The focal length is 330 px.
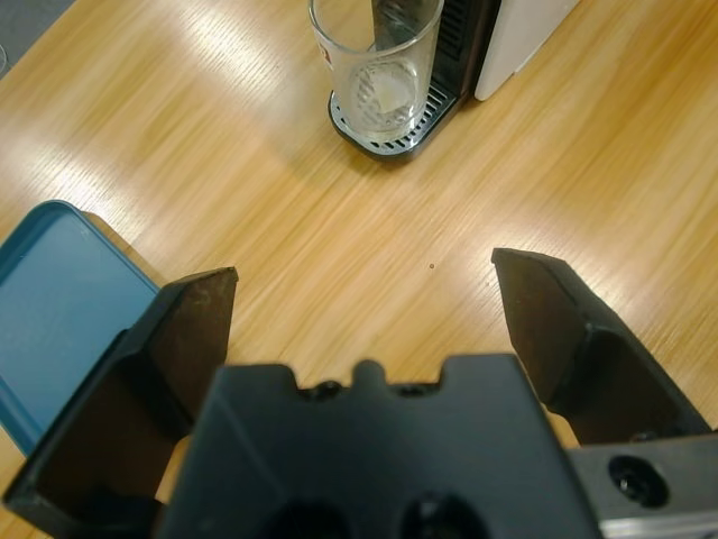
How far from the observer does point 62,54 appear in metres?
0.325

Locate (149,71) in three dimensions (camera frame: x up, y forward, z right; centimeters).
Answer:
(20.8, 31.1, -20.5)

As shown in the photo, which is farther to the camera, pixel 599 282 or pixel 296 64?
pixel 296 64

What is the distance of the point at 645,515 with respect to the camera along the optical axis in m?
0.041

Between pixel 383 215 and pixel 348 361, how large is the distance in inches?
4.72

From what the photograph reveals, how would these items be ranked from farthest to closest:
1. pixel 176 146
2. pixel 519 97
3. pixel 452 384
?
pixel 176 146, pixel 519 97, pixel 452 384

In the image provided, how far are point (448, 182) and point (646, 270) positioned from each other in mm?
161

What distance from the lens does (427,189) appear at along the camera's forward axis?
27.0 cm

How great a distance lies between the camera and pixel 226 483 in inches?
1.67

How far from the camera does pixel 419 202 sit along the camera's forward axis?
269 millimetres

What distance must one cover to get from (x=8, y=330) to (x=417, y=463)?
407 millimetres

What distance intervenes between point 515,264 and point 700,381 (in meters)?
0.238

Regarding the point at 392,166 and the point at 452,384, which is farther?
the point at 392,166

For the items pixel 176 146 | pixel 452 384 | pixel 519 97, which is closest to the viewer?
pixel 452 384

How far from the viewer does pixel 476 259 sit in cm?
25.9

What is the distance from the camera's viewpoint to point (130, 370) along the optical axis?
71 millimetres

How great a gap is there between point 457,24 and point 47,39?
1.398 feet

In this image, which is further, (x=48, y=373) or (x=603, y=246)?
(x=48, y=373)

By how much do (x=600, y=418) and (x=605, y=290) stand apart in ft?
0.695

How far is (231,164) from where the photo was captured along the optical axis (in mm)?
289

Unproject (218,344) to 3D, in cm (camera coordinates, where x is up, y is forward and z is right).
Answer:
(-1.7, 10.4, -4.7)

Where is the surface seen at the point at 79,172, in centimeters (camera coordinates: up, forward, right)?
(11.0, 30.3, -26.6)

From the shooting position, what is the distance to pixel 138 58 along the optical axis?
1.030 feet
